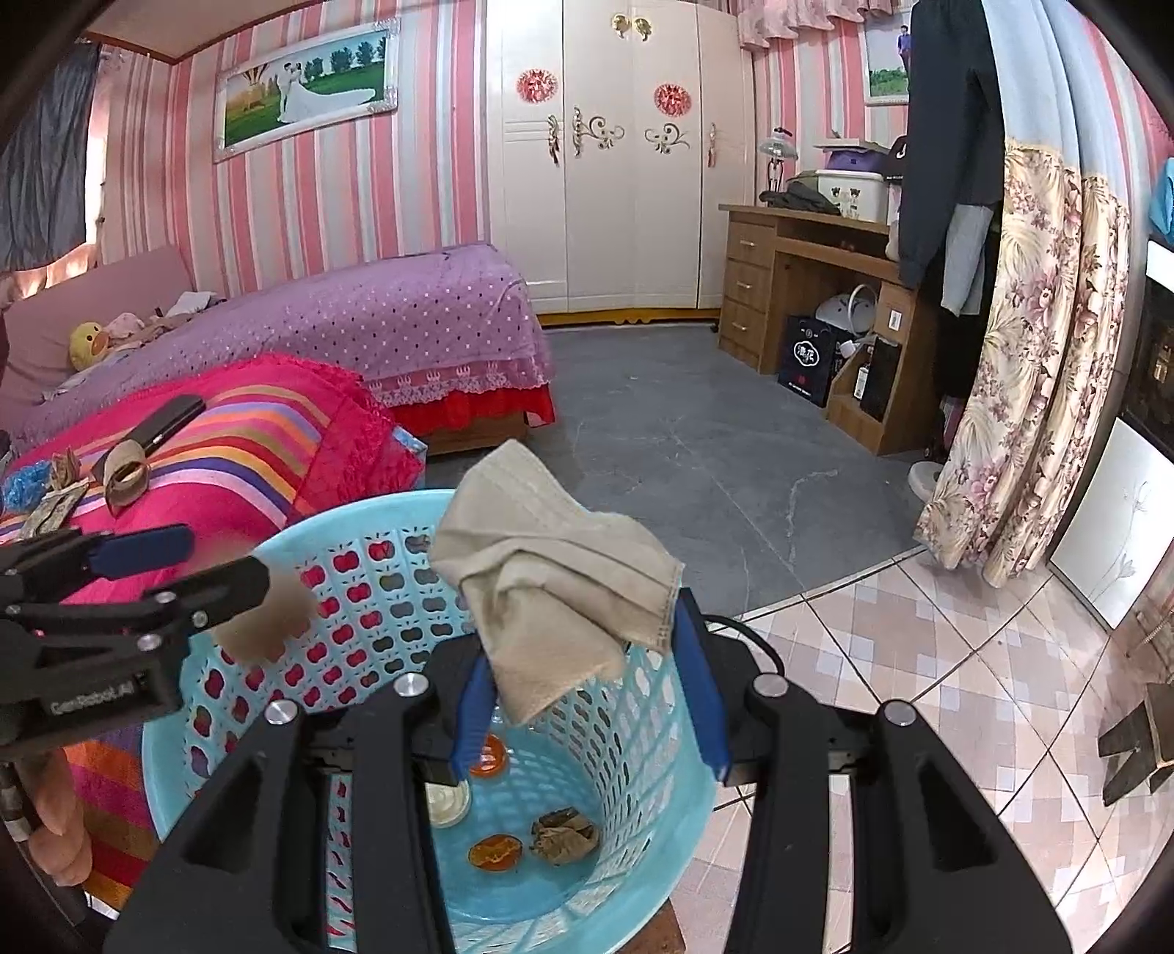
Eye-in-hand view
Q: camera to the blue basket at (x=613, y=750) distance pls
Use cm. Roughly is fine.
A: 24 cm
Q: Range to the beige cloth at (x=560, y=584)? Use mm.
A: 109 mm
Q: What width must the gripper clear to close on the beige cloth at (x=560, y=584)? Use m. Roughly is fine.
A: 0.05 m
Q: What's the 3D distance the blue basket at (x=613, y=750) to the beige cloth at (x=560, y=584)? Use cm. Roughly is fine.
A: 19 cm
